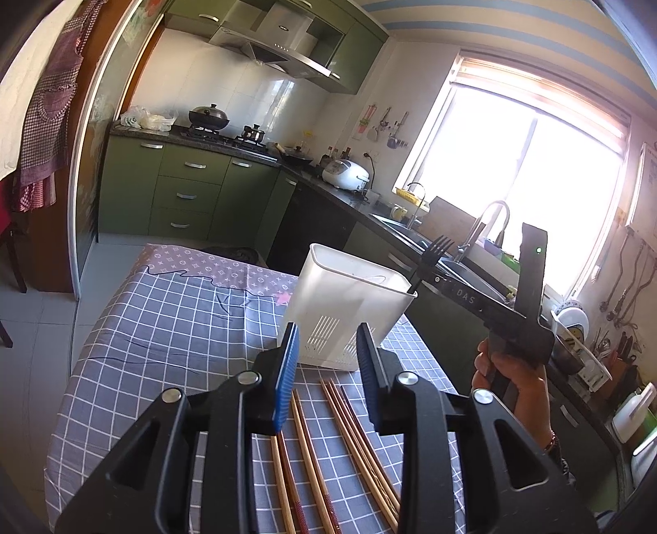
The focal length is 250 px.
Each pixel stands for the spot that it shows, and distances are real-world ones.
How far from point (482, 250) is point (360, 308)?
1286 mm

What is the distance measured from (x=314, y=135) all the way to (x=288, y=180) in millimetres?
852

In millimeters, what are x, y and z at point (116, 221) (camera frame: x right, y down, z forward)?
(-1402, -320, 1236)

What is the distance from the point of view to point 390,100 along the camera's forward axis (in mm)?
1687

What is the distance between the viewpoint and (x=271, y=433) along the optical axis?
0.215 ft

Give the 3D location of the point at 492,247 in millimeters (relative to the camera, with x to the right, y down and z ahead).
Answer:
(936, -120, 1206)

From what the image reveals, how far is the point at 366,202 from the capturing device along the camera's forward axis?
167.2 cm

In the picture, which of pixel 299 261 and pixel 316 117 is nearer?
pixel 299 261

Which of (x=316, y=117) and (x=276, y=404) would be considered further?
(x=316, y=117)

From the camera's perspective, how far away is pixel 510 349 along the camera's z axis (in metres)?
0.170

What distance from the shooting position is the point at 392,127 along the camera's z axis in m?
1.687

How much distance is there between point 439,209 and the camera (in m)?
1.439

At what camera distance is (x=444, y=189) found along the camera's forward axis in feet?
4.947

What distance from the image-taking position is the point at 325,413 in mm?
281

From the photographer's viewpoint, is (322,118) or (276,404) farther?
(322,118)

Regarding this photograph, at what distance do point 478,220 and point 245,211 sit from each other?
5.156 feet

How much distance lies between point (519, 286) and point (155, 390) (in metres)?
0.373

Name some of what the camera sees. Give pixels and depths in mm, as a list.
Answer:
- checked tablecloth [164, 329]: 278 mm
- white plastic utensil holder [349, 312]: 301 mm
